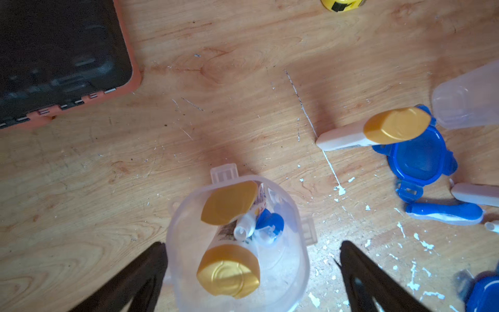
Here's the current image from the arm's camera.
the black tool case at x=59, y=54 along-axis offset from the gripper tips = 13.5 centimeters
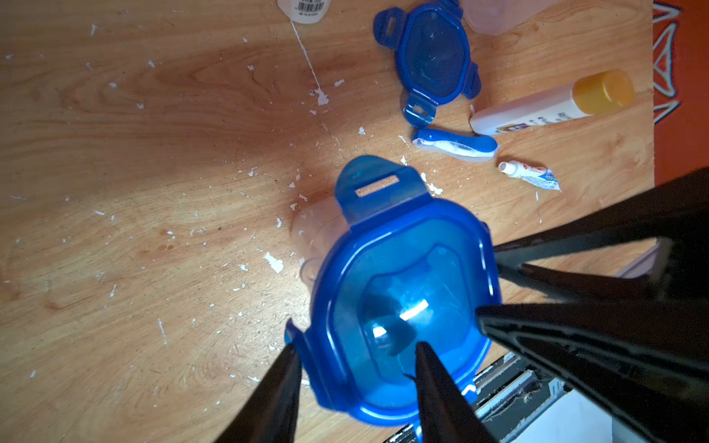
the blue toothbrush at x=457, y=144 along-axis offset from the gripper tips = 19.5 centimeters
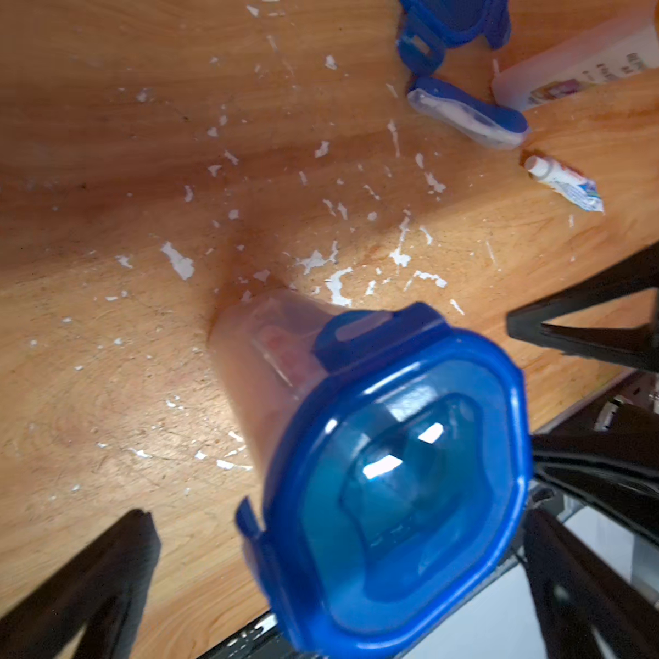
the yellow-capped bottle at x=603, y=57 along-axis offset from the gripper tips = 18.3 centimeters
